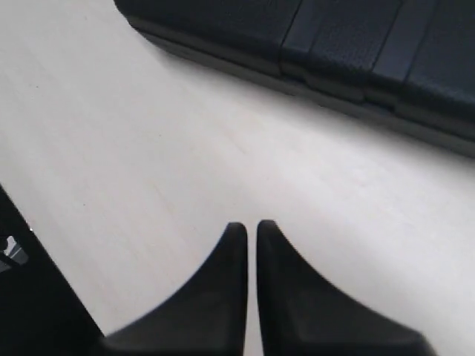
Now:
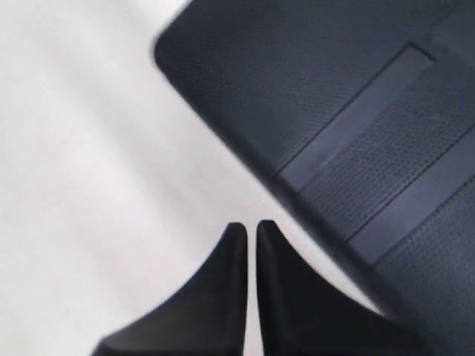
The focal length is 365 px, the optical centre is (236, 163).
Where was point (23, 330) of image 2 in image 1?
[83, 107]
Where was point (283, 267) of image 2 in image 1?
on the gripper
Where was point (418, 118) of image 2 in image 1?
out of view
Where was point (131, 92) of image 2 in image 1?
out of view
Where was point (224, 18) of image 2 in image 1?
out of view
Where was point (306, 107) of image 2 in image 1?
out of view
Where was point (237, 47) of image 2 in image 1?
out of view
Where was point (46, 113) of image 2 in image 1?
out of view
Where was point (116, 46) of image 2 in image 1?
out of view
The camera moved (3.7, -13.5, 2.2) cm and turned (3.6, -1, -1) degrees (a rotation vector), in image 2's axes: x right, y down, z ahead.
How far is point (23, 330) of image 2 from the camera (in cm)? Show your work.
Same point in image 1: (83, 107)
Lens distortion: small
Without the rotation = (83, 107) rotated by (-3.6, 1, 1) degrees = (92, 128)
Shift in y = 128 − 330 = -202 px
Pixels from centre = 128 − 163 = -35 px
Depth = (focal length × move down − pixels from centre × move ahead) / shift = (365 × (-13.5) − (-35) × 2.2) / (-202) = (-4927.5 − (-77)) / (-202) = -4850.5 / (-202) = 24.0 cm
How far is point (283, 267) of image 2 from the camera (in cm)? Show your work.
Same point in image 1: it moves with the camera, so can't triangulate
Estimated depth ≈ 8.5 cm
